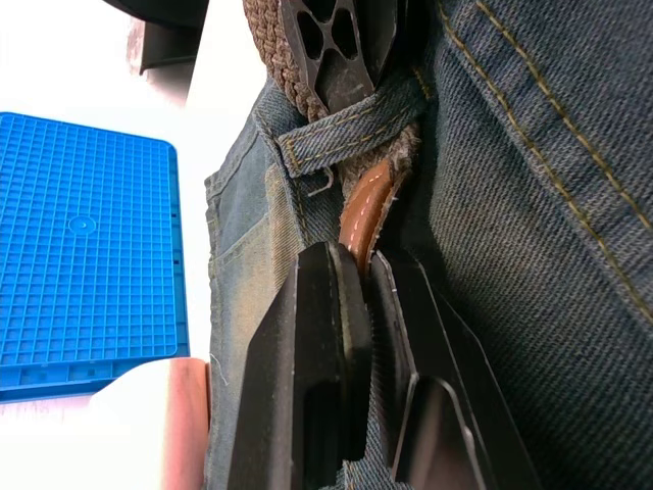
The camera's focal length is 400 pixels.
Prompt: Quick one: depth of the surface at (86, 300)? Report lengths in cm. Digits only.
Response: 43.5

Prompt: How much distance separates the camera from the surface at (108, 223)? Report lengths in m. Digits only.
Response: 0.502

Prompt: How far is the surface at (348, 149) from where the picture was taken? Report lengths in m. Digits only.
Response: 0.095

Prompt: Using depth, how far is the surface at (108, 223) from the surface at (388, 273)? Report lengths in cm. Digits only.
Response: 51.4

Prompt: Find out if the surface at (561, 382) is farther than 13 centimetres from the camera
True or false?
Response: False.

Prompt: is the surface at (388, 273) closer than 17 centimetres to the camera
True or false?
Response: True.

